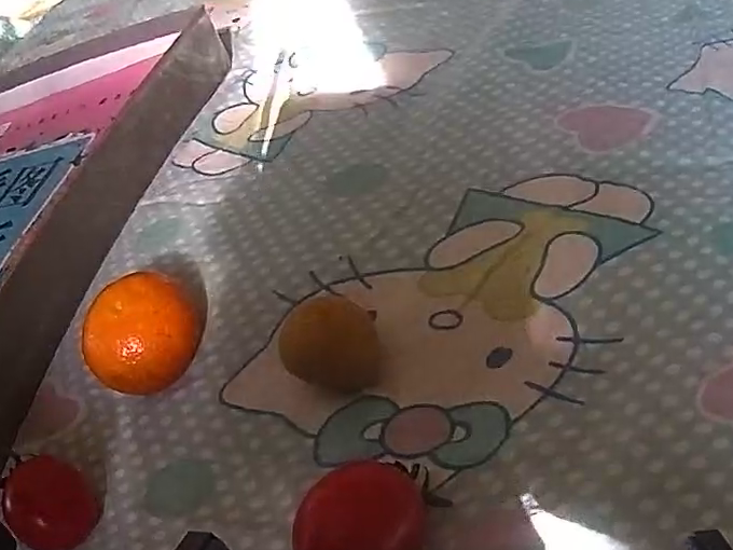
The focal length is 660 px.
[request] Would denying that the brownish round fruit at (329, 343) is to the left of the orange at (142, 324) be a mistake?
[reply] no
[request] If the photo were rotated 180 degrees, would the brownish round fruit at (329, 343) be to the right or left of the orange at (142, 324)?
[reply] left
